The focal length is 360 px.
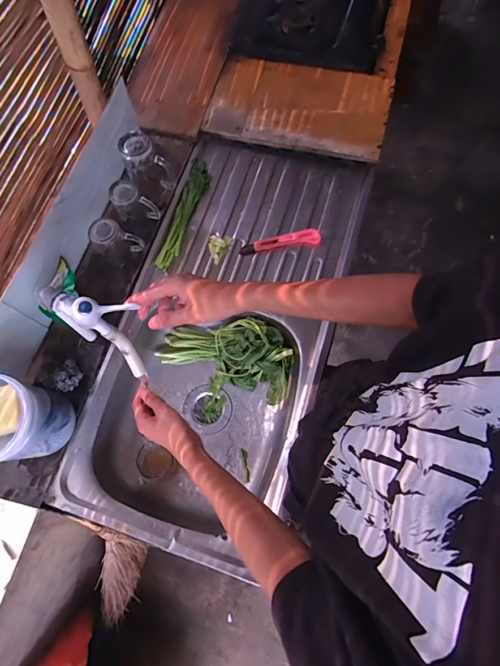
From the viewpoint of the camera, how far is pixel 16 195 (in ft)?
2.448

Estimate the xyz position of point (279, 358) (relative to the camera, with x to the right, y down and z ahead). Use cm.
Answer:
(6.3, 5.5, 77.8)

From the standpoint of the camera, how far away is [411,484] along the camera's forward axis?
11.70 inches

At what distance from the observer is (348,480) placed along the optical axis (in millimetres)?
431

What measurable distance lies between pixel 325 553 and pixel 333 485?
0.091 m

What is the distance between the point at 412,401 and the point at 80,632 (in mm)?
1291

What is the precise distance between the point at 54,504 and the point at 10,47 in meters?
0.831

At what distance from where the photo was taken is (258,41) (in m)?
0.894

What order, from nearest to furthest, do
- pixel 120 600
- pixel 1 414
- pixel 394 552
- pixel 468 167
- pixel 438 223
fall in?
pixel 394 552 < pixel 1 414 < pixel 120 600 < pixel 438 223 < pixel 468 167

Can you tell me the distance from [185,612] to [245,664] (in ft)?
0.891

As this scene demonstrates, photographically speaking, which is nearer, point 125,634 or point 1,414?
point 1,414

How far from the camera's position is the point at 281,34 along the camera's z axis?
883mm

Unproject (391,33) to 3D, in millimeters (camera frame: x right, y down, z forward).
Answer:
(359, -762, 919)

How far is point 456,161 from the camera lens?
73.35 inches

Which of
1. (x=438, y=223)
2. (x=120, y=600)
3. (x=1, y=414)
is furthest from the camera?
(x=438, y=223)

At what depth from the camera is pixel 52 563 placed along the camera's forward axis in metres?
1.009

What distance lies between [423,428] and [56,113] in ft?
3.075

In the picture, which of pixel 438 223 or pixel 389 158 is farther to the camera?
pixel 389 158

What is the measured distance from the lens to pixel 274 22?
884mm

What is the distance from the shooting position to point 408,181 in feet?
6.102

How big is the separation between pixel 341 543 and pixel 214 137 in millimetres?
866

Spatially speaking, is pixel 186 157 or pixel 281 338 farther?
pixel 186 157

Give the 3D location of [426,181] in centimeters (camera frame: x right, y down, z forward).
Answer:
(90.5, -77.7, 184.9)
